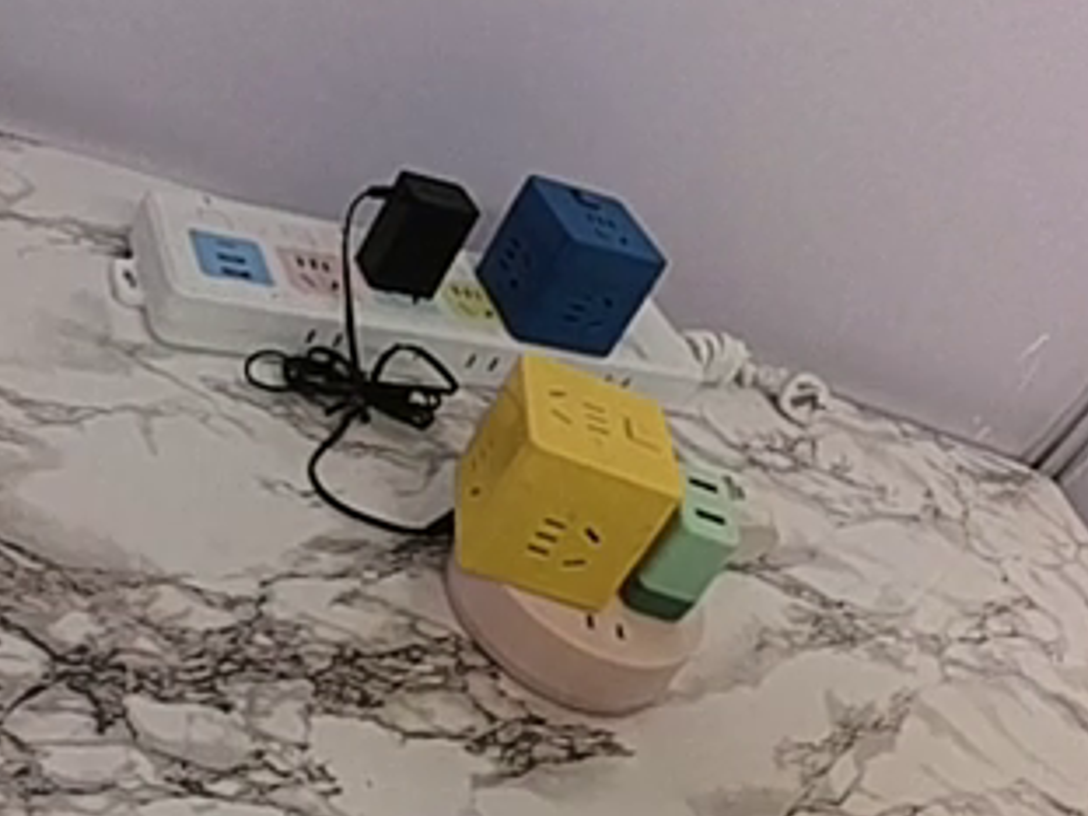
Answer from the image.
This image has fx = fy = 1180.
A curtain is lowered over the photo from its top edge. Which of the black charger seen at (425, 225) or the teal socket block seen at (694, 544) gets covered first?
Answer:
the black charger
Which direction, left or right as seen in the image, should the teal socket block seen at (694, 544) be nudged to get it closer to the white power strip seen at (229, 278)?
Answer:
left
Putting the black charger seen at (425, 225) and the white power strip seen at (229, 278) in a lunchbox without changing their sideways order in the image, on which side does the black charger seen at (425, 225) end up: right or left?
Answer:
right
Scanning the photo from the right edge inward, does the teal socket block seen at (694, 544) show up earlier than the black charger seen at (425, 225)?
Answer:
yes
